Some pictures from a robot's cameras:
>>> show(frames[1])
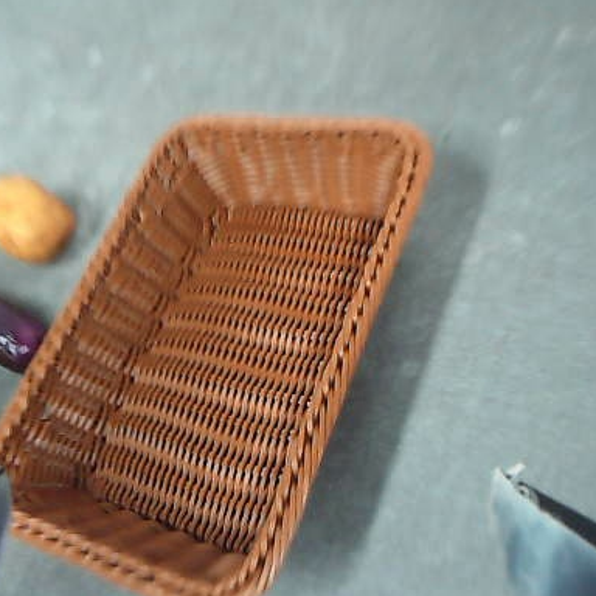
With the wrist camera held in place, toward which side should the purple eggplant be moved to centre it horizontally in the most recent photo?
right

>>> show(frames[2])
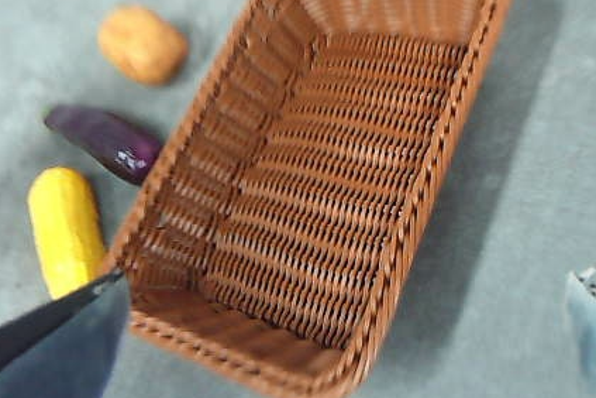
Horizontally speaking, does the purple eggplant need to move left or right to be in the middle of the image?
right

